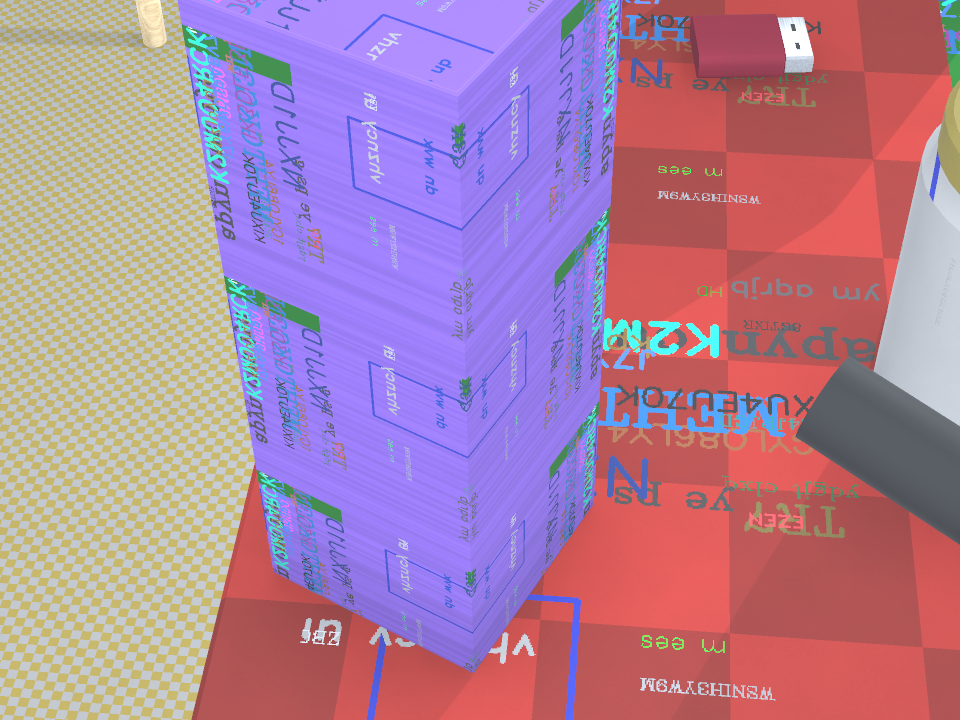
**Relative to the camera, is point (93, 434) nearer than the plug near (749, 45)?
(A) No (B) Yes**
A

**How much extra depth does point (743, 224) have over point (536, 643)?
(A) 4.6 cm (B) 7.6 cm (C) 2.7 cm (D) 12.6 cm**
D

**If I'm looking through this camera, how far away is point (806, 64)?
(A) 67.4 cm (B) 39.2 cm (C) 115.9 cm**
A

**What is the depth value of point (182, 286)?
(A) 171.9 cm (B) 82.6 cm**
A

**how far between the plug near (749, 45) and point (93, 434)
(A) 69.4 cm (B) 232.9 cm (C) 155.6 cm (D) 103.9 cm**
D

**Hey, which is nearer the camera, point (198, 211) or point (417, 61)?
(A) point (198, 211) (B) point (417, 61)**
B

